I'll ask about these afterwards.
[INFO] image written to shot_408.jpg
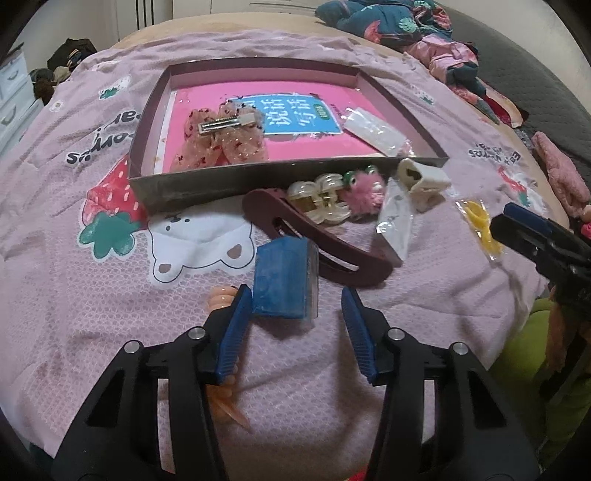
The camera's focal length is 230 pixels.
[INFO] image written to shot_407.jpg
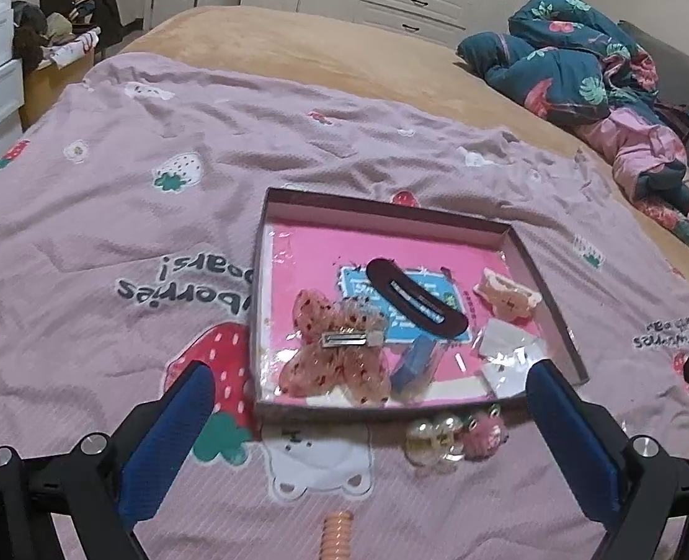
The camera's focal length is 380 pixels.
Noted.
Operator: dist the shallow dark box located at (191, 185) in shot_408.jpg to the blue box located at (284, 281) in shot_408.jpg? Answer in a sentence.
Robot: The actual distance between the shallow dark box located at (191, 185) in shot_408.jpg and the blue box located at (284, 281) in shot_408.jpg is close to 9.0 cm.
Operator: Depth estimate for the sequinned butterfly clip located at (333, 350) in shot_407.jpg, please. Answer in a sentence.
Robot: The estimated depth of the sequinned butterfly clip located at (333, 350) in shot_407.jpg from the camera is 28.7 cm.
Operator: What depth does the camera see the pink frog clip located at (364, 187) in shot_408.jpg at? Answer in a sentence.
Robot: The pink frog clip located at (364, 187) in shot_408.jpg is at a depth of 16.0 cm.
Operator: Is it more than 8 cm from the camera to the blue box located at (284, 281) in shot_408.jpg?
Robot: Yes.
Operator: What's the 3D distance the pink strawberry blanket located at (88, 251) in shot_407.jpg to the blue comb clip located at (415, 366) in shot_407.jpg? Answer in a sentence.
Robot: Measured in 3D, the distance from the pink strawberry blanket located at (88, 251) in shot_407.jpg to the blue comb clip located at (415, 366) in shot_407.jpg is 30.7 cm.
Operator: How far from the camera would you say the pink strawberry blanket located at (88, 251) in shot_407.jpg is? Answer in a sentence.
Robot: From where the picture was taken, the pink strawberry blanket located at (88, 251) in shot_407.jpg is about 29.9 cm away.
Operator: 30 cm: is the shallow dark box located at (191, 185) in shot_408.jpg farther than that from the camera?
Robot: No.
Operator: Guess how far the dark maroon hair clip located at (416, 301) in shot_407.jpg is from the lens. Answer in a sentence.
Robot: The camera sees the dark maroon hair clip located at (416, 301) in shot_407.jpg at a depth of 34.9 cm.
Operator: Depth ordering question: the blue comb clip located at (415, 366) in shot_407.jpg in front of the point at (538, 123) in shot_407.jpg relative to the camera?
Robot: Yes.
